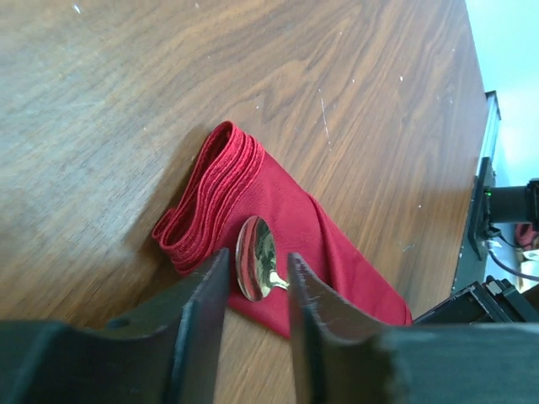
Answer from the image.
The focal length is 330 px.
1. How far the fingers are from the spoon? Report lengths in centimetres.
1.0 cm
